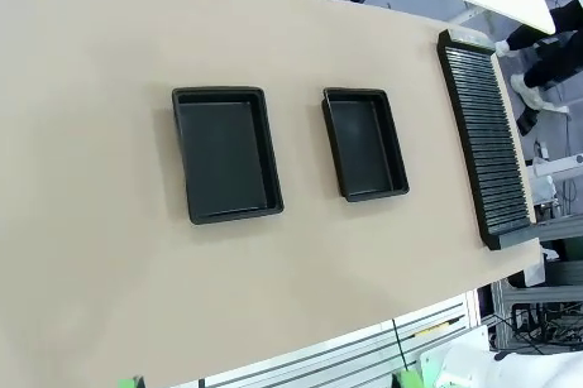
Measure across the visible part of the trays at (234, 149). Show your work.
Real size ≈ 13.1 cm
Edges: (182, 158), (272, 144)
Size in the image = √((272 - 182)² + (158 - 144)²) = 91 px
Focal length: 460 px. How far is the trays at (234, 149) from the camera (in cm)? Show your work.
Depth = focal length × real size / size in the image = 460 × 13.1 / 91 = 66.2 cm
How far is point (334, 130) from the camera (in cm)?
70.3
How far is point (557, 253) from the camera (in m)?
1.885
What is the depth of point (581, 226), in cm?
158.3
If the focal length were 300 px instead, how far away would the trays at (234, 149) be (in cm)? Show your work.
Depth = focal length × real size / size in the image = 300 × 13.1 / 91 = 43.2 cm
